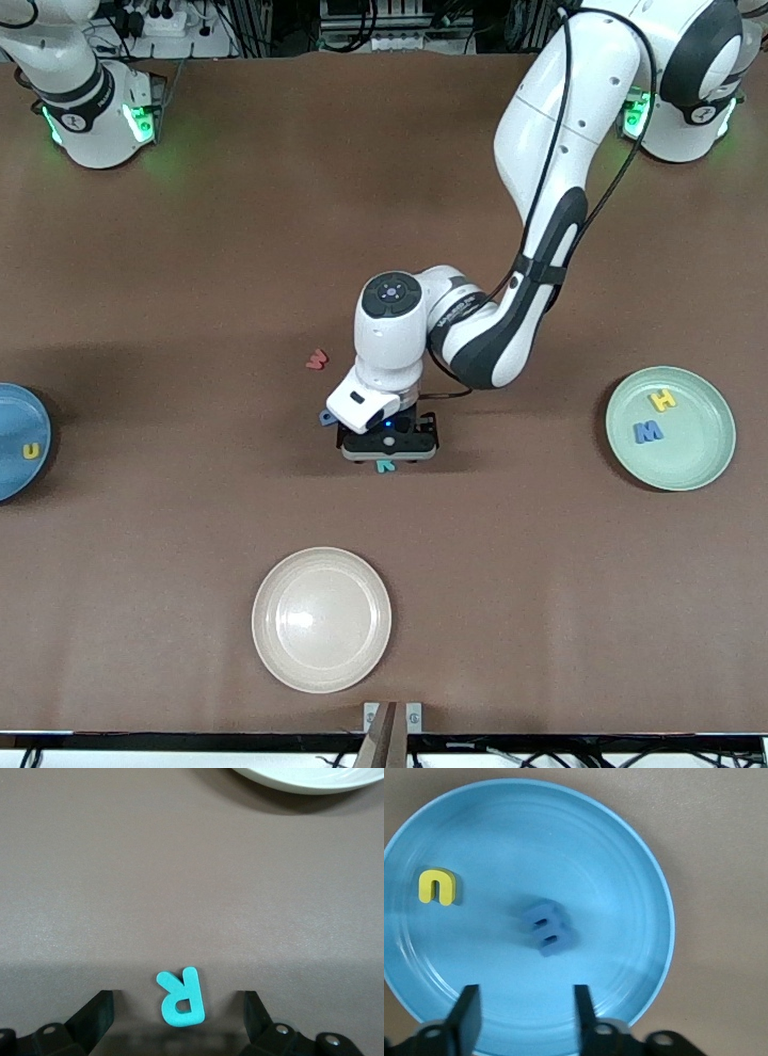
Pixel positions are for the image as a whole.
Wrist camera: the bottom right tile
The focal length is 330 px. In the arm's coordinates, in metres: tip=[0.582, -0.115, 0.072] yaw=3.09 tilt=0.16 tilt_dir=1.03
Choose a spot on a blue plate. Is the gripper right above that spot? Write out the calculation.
Blue plate: pixel (632, 878)
Spot straight below the gripper: (538, 942)
Offset right in the picture ≈ 0.061 m
Offset up in the picture ≈ 0.044 m
Picture right, in the arm's axes = (cos(yaw), sin(yaw)) = (cos(3.09), sin(3.09)) = (-0.999, 0.052)
Picture up, in the arm's axes = (-sin(yaw), cos(yaw)) = (-0.052, -0.999)
Move = offset right × picture right + offset up × picture up = 0.061 × (-0.999, 0.052) + 0.044 × (-0.052, -0.999) = (-0.063, -0.041) m
Goal = tip + move = (0.582, -0.115) + (-0.063, -0.041) = (0.519, -0.156) m
Distance to move = √((-0.063)² + (-0.041)²) = 0.075 m
Lined up (within 0.02 m)? 0.075 ≥ 0.02, so no
